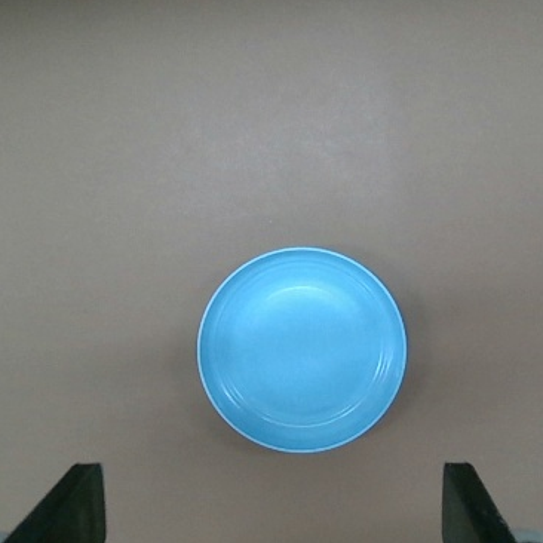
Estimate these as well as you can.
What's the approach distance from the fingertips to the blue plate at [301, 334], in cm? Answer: 39.6
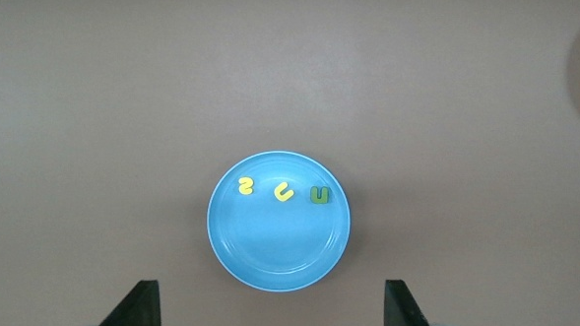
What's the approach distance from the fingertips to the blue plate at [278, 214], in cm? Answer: 37.8
